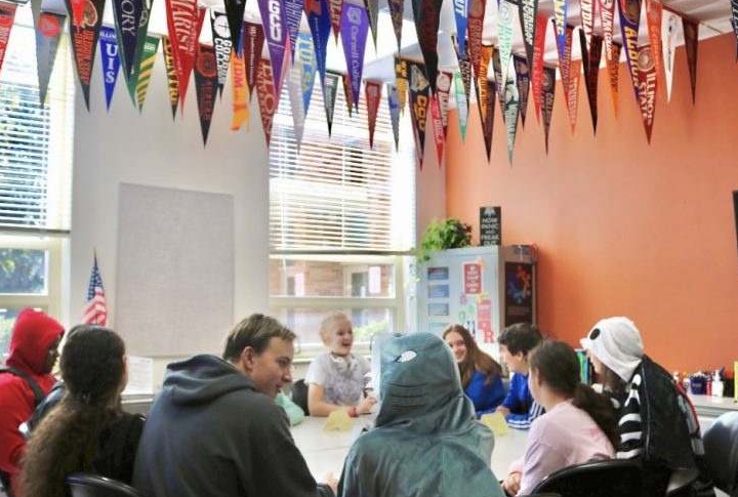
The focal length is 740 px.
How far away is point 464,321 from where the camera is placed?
5898 millimetres

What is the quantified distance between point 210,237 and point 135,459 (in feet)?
11.8

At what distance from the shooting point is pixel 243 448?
1.72 meters

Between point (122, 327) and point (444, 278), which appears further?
point (444, 278)

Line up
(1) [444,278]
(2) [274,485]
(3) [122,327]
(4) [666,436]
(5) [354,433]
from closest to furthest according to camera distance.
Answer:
(2) [274,485] < (4) [666,436] < (5) [354,433] < (3) [122,327] < (1) [444,278]

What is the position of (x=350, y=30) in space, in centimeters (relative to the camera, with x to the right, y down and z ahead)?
(-11, -127, 436)

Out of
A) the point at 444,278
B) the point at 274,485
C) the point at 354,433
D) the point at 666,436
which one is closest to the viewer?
the point at 274,485

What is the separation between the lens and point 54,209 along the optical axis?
15.8 ft

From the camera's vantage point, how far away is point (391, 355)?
190 cm

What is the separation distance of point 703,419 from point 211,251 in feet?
11.3

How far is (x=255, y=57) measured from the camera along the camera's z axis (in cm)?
479

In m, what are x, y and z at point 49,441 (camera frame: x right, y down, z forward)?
(-0.81, 0.49, 1.88)

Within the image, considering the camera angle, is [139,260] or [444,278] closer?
[139,260]

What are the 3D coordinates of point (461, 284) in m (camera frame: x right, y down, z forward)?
(0.75, 0.29, 5.97)

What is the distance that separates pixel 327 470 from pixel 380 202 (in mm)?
4011

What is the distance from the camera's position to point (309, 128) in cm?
608

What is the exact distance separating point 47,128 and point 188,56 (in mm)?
1387

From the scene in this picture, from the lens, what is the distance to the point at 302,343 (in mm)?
5949

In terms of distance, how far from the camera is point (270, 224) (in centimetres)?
575

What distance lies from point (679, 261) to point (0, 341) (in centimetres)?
454

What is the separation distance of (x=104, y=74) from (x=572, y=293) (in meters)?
3.75

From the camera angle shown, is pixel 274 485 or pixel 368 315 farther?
pixel 368 315

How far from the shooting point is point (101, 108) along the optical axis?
497 centimetres
